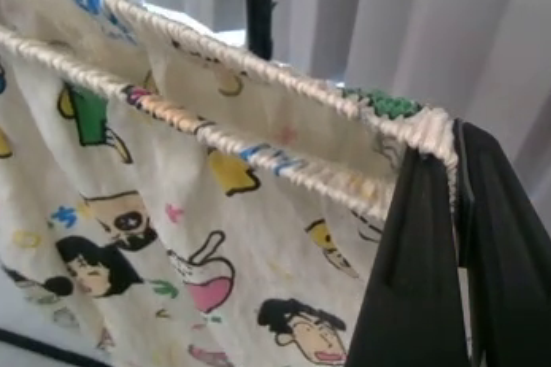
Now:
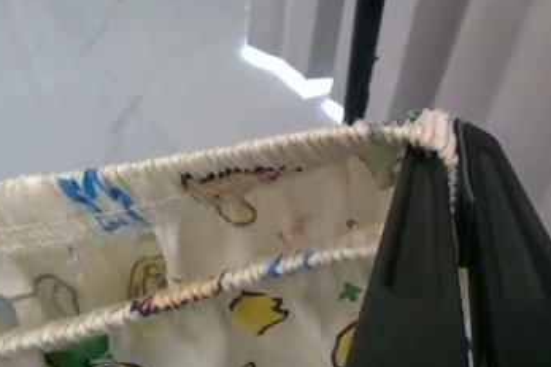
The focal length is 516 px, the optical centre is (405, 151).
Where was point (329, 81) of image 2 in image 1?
[240, 33]
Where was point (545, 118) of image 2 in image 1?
[451, 48]
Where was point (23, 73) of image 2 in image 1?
out of view
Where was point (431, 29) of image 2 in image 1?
out of view
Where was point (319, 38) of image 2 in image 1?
out of view
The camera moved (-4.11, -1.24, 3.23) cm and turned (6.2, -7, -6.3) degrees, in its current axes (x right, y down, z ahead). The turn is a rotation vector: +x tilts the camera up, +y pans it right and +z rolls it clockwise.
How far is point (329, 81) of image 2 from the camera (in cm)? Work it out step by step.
Match in image 1: (240, 33)
Lens distortion: small
Without the rotation = (240, 33) rotated by (-6.2, 7, 6.3) degrees = (320, 80)
Parallax in x = 320 − 329 = -9 px, too small to triangulate
Depth ≈ 165.0 cm
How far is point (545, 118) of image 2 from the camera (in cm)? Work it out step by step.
Match in image 1: (451, 48)
Lens distortion: small
Without the rotation = (451, 48) rotated by (-6.2, 7, 6.3) degrees = (522, 113)
Parallax in x = 522 − 545 = -23 px
Pixels from centre = 522 − 405 = 117 px
Depth = (focal length × move right − pixels from centre × move ahead) / parallax = (516 × (-4.11) − 117 × 3.23) / (-23) = (-2120.76 − 377.91) / (-23) = -2498.67 / (-23) = 108.6 cm
